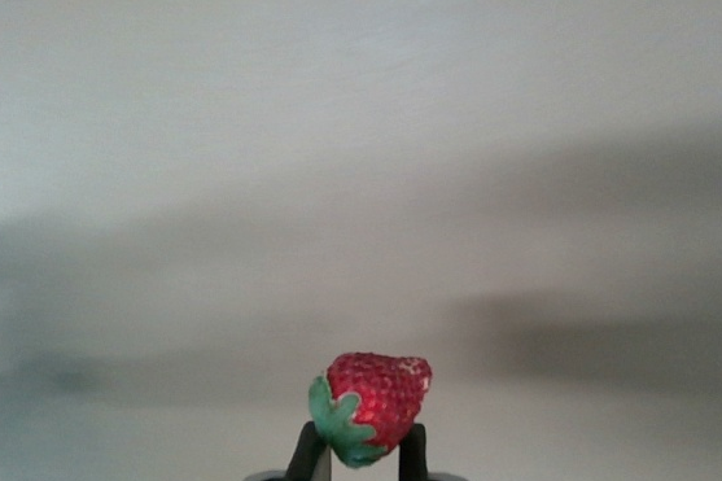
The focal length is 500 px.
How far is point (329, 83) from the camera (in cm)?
22.8
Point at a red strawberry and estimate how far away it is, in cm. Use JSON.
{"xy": [366, 401], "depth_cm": 13.5}
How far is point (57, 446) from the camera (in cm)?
35.9
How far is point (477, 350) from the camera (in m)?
0.248
